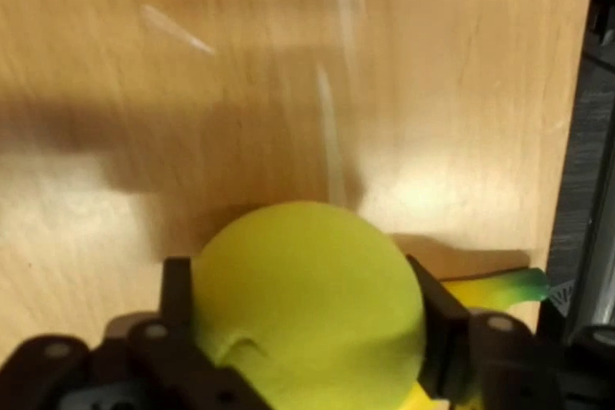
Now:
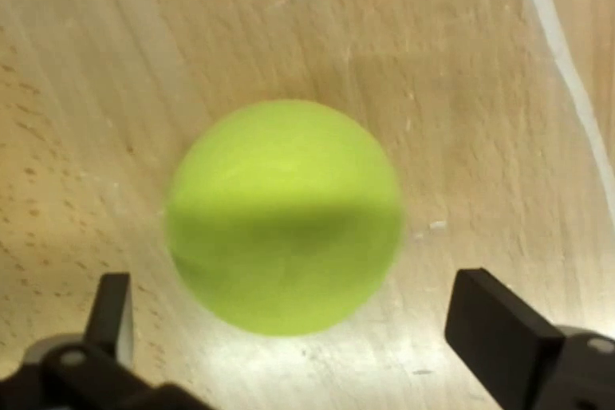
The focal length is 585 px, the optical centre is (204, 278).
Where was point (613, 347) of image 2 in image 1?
on the gripper
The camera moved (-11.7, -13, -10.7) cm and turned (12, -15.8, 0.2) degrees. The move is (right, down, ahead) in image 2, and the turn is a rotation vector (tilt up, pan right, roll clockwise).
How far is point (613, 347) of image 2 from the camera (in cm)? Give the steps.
Same point in image 1: it moves with the camera, so can't triangulate
Depth ~ 11.3 cm
